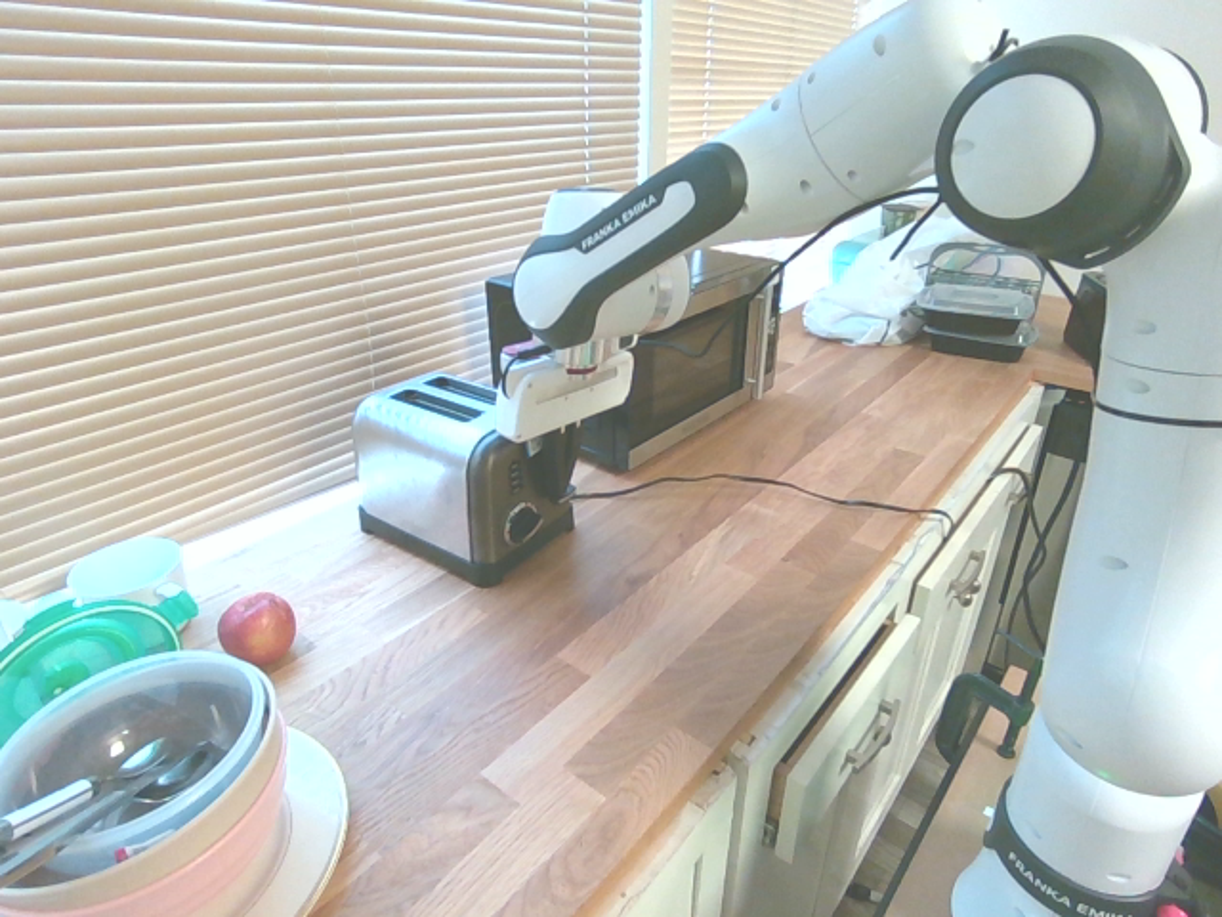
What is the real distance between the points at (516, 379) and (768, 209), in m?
0.329
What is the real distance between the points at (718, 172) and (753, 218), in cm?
4.2
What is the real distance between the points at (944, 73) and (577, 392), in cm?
49.0
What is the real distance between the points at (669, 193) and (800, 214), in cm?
9.8
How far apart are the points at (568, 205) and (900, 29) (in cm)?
35.7
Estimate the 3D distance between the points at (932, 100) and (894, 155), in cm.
4.0
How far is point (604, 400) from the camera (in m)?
0.910
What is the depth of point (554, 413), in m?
0.843
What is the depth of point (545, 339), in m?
0.691
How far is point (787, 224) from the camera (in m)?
0.573
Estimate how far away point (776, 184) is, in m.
0.549
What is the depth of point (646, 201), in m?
0.589
